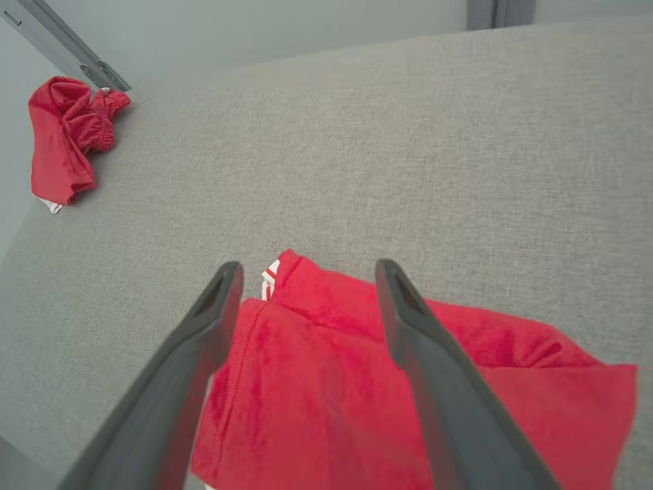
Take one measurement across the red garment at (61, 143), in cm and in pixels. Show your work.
Real size ≈ 16.7 cm
Edges: (40, 197), (86, 85)
Size in the image = sqrt((86 - 40)^2 + (197 - 85)^2) = 121 px
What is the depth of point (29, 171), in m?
0.79
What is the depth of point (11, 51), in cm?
73.2
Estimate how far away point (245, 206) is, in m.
0.31
